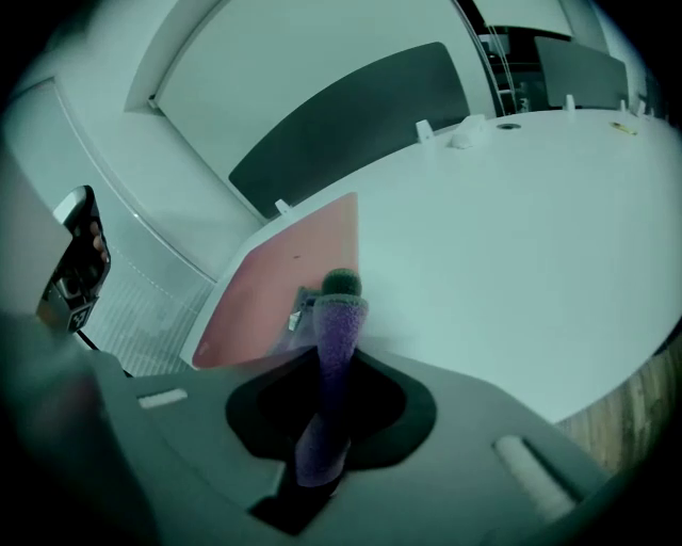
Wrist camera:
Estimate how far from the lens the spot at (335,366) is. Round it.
0.09 meters

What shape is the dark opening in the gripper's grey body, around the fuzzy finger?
Roughly oval with angular edges

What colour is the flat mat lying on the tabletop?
Pinkish red

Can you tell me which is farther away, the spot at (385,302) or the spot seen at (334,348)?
The spot at (385,302)

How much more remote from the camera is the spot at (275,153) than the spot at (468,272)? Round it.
0.30 meters

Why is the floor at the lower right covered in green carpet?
It isn't; it looks like brown wood

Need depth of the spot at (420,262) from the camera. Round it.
0.17 meters

